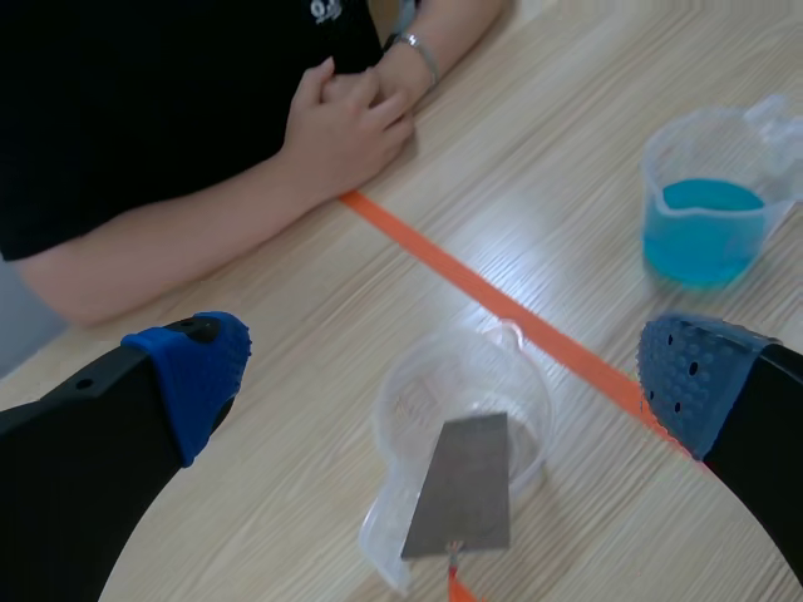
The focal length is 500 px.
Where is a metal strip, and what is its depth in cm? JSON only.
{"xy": [466, 493], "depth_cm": 23.0}
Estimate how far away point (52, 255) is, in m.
0.434
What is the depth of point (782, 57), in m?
0.451
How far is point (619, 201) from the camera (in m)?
0.410
